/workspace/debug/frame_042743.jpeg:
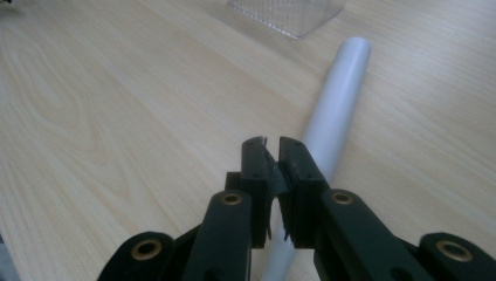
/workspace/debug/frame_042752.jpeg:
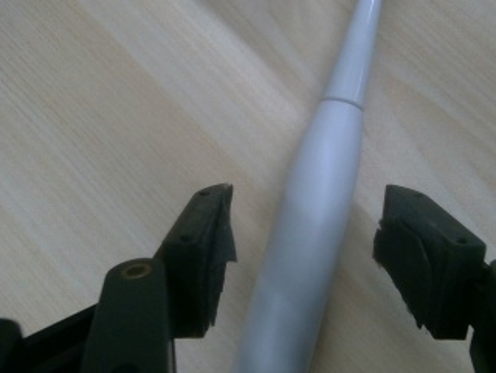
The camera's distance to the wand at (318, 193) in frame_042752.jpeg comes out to 11.4 cm.
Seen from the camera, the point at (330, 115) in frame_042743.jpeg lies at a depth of 16.0 cm.
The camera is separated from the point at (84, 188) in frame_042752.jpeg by 14.5 cm.
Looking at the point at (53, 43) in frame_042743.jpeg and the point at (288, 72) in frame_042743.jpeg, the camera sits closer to the point at (288, 72) in frame_042743.jpeg.
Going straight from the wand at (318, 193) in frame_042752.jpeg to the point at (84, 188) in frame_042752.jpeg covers 9.7 cm.
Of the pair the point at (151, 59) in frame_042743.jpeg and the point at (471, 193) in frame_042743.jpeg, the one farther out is the point at (151, 59) in frame_042743.jpeg.
